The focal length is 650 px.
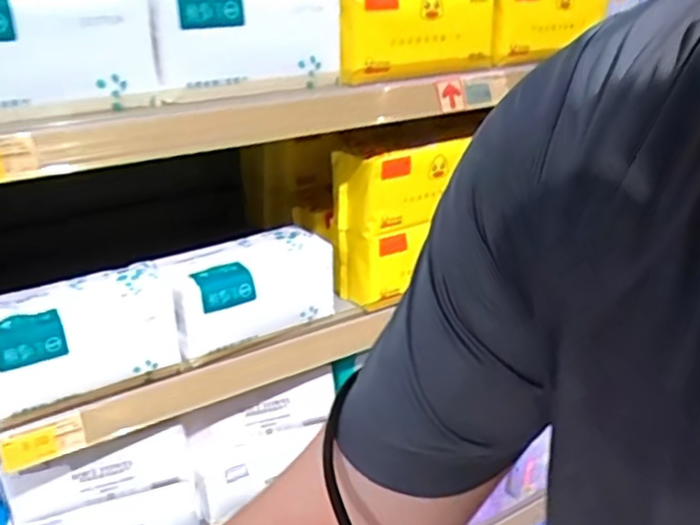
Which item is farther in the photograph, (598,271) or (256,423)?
(256,423)

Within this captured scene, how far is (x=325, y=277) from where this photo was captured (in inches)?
31.54

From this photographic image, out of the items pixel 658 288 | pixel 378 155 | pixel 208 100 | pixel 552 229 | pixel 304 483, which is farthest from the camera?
pixel 378 155

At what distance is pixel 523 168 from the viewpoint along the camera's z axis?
0.245m

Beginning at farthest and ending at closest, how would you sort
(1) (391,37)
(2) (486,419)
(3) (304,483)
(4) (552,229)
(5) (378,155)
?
(5) (378,155), (1) (391,37), (3) (304,483), (2) (486,419), (4) (552,229)

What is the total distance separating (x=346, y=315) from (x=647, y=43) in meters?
0.632

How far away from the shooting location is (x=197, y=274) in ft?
2.431

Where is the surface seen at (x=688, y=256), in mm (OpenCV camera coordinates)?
(103, -2, 201)

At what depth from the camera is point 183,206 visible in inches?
42.34

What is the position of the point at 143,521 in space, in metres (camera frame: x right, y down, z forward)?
(-0.257, 0.323, 0.806)

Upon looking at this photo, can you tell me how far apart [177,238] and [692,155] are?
1.004m

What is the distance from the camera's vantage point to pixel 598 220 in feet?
0.728

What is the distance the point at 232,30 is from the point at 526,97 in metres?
0.421

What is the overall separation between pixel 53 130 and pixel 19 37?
0.083 metres

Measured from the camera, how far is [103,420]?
2.279 ft

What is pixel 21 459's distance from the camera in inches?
25.86

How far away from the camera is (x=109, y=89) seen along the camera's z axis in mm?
590

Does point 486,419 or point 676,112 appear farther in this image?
point 486,419

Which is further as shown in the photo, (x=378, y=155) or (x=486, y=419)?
(x=378, y=155)

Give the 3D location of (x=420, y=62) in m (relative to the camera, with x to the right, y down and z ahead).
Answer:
(0.081, -0.228, 0.747)

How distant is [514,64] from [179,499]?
0.692m

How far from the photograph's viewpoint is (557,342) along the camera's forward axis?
0.239 meters

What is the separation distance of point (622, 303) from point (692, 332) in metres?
0.022
